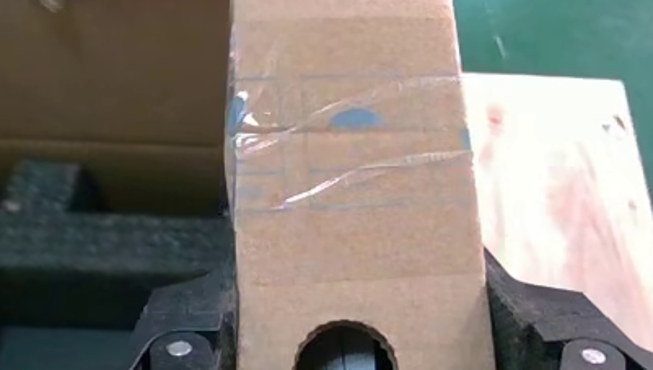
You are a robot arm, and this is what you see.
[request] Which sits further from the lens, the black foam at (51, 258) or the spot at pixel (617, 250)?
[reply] the spot at pixel (617, 250)
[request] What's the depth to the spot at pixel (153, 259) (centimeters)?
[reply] around 41.8 centimeters
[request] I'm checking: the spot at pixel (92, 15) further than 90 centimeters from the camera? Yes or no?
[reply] no
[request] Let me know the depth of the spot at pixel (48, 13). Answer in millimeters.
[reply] around 370 millimeters
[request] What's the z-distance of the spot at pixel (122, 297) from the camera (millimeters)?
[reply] around 433 millimeters
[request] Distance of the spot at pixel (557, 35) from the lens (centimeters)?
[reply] around 171.5 centimeters
